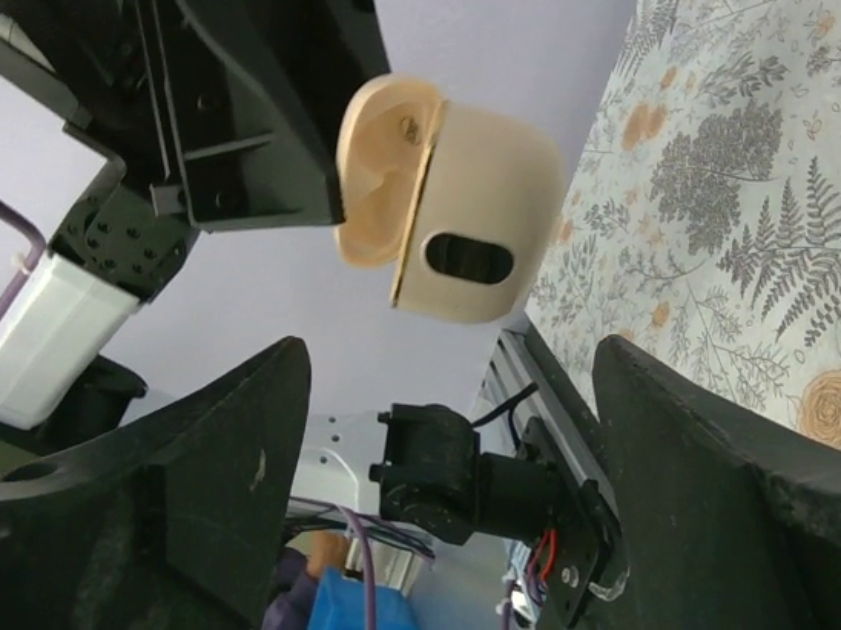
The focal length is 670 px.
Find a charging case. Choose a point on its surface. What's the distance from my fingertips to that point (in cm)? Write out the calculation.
Where the fingertips would meet: pixel (450, 351), depth ≈ 14.9 cm
Charging case: pixel (450, 169), depth ≈ 13.2 cm
Ahead = object depth - fingertip depth = 13.2 - 14.9 = -1.7 cm
Right of the fingertips ≈ 0.0 cm
Down from the fingertips ≈ -3.8 cm
Total distance = √(ahead² + right² + down²) = √((-1.7)² + 0.0² + (-3.8)²) = 4.2 cm
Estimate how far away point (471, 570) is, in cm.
68.9
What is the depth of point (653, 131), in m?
0.567
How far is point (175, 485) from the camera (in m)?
0.078
